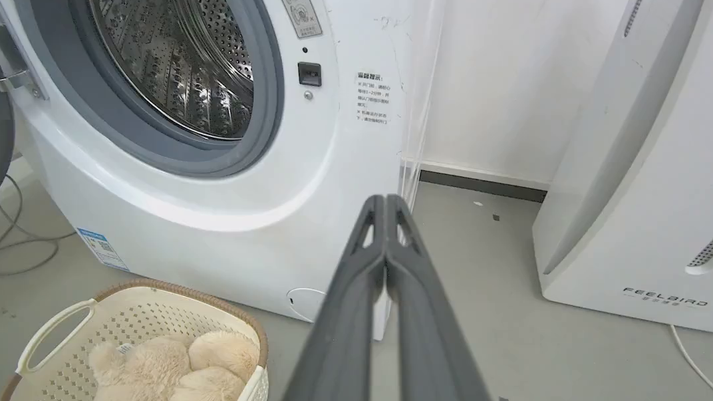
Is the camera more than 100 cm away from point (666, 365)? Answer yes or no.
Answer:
No
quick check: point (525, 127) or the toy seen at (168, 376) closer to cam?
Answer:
toy seen at (168, 376)
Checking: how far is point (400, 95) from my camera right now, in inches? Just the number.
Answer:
11.2
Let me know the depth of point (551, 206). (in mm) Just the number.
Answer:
661
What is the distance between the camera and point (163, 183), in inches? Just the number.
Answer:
19.8
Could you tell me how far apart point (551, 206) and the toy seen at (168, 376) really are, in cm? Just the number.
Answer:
72.4
